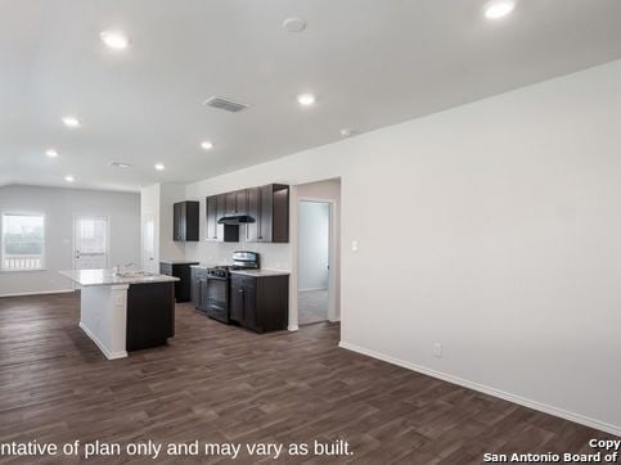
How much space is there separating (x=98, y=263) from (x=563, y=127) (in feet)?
34.2

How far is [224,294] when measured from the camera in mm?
6303

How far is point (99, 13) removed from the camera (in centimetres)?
199

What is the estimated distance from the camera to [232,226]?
715 cm

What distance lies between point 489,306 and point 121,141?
4699 mm

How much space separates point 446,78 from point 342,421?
2871mm

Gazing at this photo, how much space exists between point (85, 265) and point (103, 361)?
21.6ft

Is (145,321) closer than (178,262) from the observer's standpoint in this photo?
Yes

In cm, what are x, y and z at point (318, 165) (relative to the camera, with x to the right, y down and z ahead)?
(9, -97, 547)

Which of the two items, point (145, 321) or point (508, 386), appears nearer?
point (508, 386)

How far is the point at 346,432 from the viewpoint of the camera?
112 inches

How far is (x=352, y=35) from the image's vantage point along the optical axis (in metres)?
2.41

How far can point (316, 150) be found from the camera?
18.0ft

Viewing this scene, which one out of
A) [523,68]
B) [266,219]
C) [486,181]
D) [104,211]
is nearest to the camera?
[523,68]

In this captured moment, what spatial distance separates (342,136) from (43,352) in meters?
4.65

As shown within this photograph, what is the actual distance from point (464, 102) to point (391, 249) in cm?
171

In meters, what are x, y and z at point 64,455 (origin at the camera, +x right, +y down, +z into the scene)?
(-1.61, 1.46, 2.35)

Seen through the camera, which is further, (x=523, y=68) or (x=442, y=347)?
(x=442, y=347)

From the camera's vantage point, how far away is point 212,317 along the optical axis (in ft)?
21.7

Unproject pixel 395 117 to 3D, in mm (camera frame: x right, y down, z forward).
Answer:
(894, -1236, 4159)

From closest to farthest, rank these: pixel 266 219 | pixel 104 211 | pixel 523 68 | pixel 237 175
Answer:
pixel 523 68 → pixel 266 219 → pixel 237 175 → pixel 104 211

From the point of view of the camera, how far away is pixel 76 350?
15.1ft

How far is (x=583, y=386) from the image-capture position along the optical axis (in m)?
3.15
